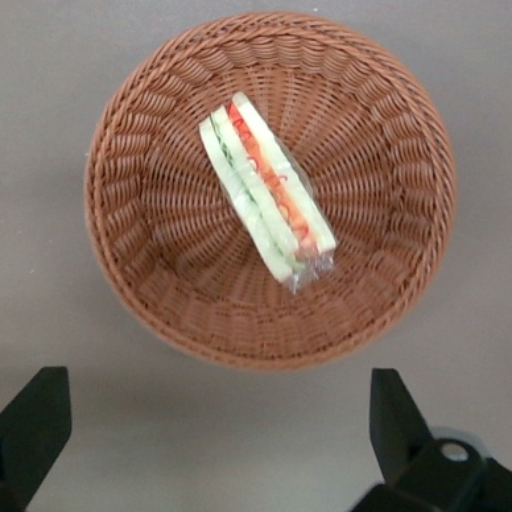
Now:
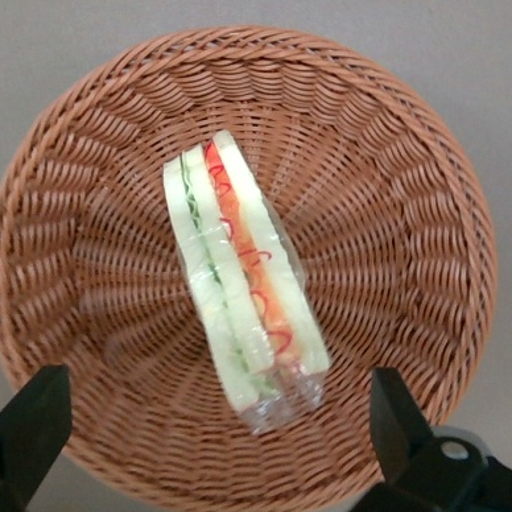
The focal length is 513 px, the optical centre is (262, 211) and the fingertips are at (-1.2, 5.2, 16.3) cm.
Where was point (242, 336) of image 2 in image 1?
[275, 233]
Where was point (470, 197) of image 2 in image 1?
[426, 113]
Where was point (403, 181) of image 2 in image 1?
[378, 108]
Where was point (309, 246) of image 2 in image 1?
[315, 167]
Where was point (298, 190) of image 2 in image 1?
[301, 127]
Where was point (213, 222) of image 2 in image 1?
[242, 161]
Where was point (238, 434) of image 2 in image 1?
[283, 314]
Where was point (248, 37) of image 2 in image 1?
[247, 22]
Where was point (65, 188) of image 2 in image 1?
[130, 153]
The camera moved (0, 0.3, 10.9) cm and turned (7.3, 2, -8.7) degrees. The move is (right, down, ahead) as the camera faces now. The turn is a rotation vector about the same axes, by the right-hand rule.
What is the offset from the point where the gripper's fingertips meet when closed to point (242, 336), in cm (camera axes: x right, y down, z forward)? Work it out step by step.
Match in image 1: (275, 233)
Lens distortion: small
Corrected for the turn = (275, 233) rotated by (-7.3, -2, 8.7) degrees = (249, 299)
Disparity in y = 299 - 336 = -37 px
Pixels from centre = 299 - 211 = 88 px
Depth = (focal length · move down - pixels from centre · move ahead) / disparity = (513 · 0.3 - 88 · 10.9) / (-37) = (153.9 - 959.2) / (-37) = -805.3 / (-37) = 21.8 cm
Right of the camera = (x - centre x) · depth / focal length = (242 - 262) · 21.8 / 513 = -0.8 cm
Down from the camera = (y - centre y) · depth / focal length = (336 - 211) · 21.8 / 513 = 5.3 cm
From the fingertips = (right, down, depth) - fingertips = (-0.8, 5.3, 21.8) - (-1.2, 5.2, 16.3) = (0.4, 0.1, 5.5) cm
Would closing now pinch that exact spot? no
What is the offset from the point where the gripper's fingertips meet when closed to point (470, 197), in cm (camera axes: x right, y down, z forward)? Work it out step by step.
Match in image 1: (426, 113)
Lens distortion: small
Corrected for the turn = (426, 113) rotated by (-7.3, -2, 8.7) degrees = (412, 204)
Disparity in x = 412 - 470 = -58 px
Pixels from centre = 412 - 262 = 150 px
Depth = (focal length · move right - pixels from centre · move ahead) / disparity = (513 · 0 - 150 · 10.9) / (-58) = (0 - 1635) / (-58) = -1635 / (-58) = 28.2 cm
Right of the camera = (x - centre x) · depth / focal length = (470 - 262) · 28.2 / 513 = 11.4 cm
Down from the camera = (y - centre y) · depth / focal length = (197 - 211) · 28.2 / 513 = -0.8 cm
From the fingertips = (right, down, depth) - fingertips = (11.4, -0.8, 28.2) - (-1.2, 5.2, 16.3) = (12.6, -6.0, 11.9) cm
Would closing now pinch that exact spot? no
